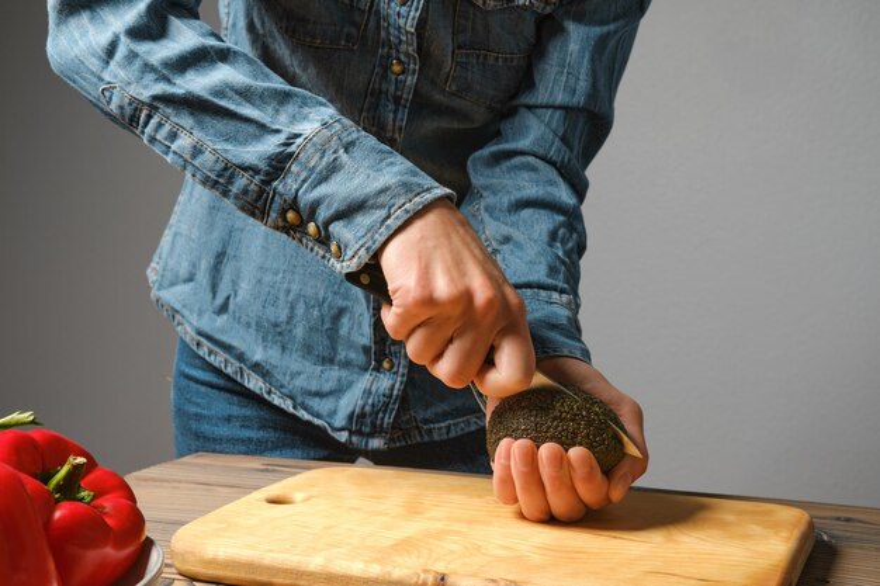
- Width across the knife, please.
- Just about 2.6 cm.
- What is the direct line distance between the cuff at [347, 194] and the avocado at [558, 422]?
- Roughly 20.1 cm in a straight line.
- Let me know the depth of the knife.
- It's 117.6 cm away.
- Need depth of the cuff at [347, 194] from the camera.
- It's 108.1 cm away.
